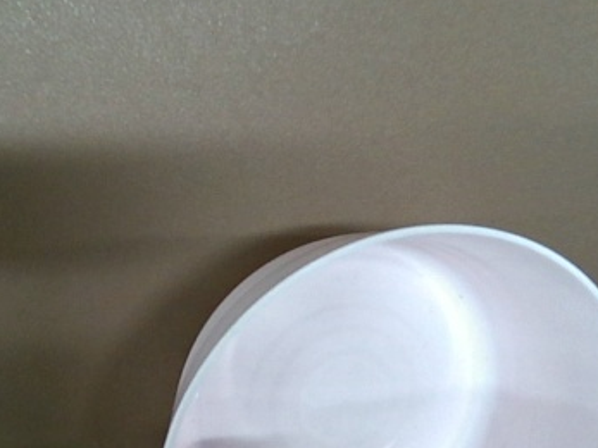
For the bowl at (419, 428) and the spot at (24, 90), whose distance to the camera is larger?
The bowl at (419, 428).
For the spot at (335, 428) and the spot at (119, 111), whose distance to the camera is larger?
The spot at (335, 428).
For this image, determine the depth of the spot at (519, 298). Use inches. Roughly is fine.
Roughly 7 inches.
Is the spot at (176, 390) more than 13 inches from where the picture was taken? Return a boolean.
False
Camera-to-spot at (247, 350) range (inches)? Roughly is fine.
Roughly 7 inches.
If I drew a straight line from the spot at (24, 90) to the bowl at (419, 428), how long would it be (inches)? Roughly is fine.
Roughly 6 inches.
